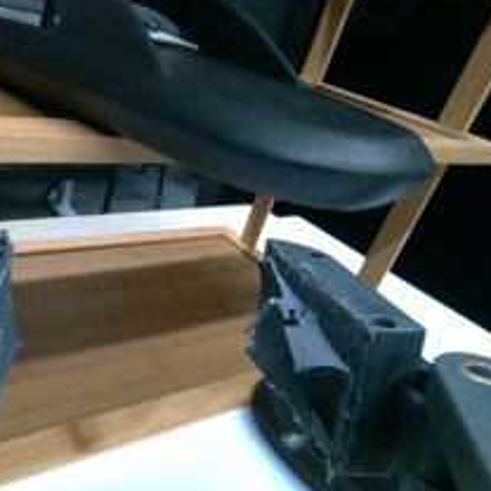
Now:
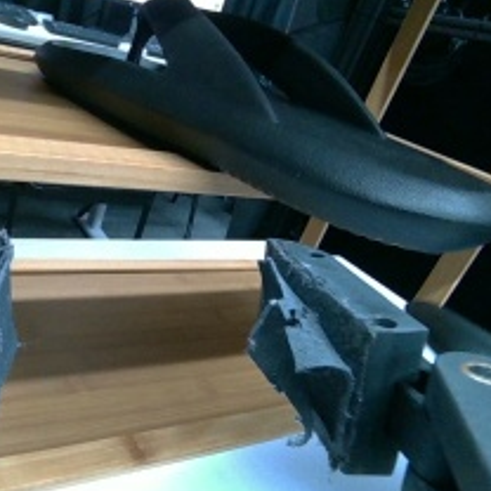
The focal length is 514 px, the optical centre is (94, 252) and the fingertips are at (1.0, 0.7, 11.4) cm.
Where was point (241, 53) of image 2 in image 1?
[154, 6]
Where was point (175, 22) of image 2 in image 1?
out of view
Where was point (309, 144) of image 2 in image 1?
[203, 98]
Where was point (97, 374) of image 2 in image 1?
[41, 360]
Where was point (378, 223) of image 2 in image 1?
[277, 179]
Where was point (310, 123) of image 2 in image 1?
[220, 77]
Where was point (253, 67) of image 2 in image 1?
[172, 21]
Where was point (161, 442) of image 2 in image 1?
[106, 427]
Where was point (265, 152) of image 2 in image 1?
[156, 110]
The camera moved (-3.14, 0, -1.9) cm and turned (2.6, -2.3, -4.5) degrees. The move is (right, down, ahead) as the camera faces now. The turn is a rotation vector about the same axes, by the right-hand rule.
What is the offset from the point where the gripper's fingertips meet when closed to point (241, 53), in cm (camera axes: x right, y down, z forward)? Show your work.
In image 1: (154, 6)
Lens distortion: small
Without the rotation = (154, 6) rotated by (-2.6, 2.3, 4.5) degrees = (192, 39)
Parallax in x = 192 − 241 = -49 px
Pixels from centre = 192 − 94 = 98 px
Depth = (focal length × move right − pixels from centre × move ahead) ÷ parallax = (514 × (-3.14) − 98 × (-1.9)) ÷ (-49) = (-1613.96 − (-186.2)) ÷ (-49) = -1427.76 ÷ (-49) = 29.1 cm
Right of the camera = (x − centre x) × depth ÷ focal length = (241 − 94) × 29.1 ÷ 514 = 8.3 cm
Down from the camera = (y − centre y) × depth ÷ focal length = (53 − 252) × 29.1 ÷ 514 = -11.3 cm
From the fingertips = (right, down, depth) − fingertips = (8.3, -11.3, 29.1) − (1.0, 0.7, 11.4) = (7.3, -12.0, 17.7) cm
If I closed now, would that point be between the fingertips? no
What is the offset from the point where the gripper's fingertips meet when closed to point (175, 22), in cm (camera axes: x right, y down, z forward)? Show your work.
In image 1: out of view, so can't triangulate
Depth ≈ 24.2 cm
Right of the camera = (x − centre x) × depth ÷ focal length = (175 − 94) × 24.2 ÷ 514 = 3.8 cm
Down from the camera = (y − centre y) × depth ÷ focal length = (22 − 252) × 24.2 ÷ 514 = -10.8 cm
From the fingertips = (right, down, depth) − fingertips = (3.8, -10.8, 24.2) − (1.0, 0.7, 11.4) = (2.8, -11.5, 12.8) cm
If I closed now, would that point be between the fingertips? no
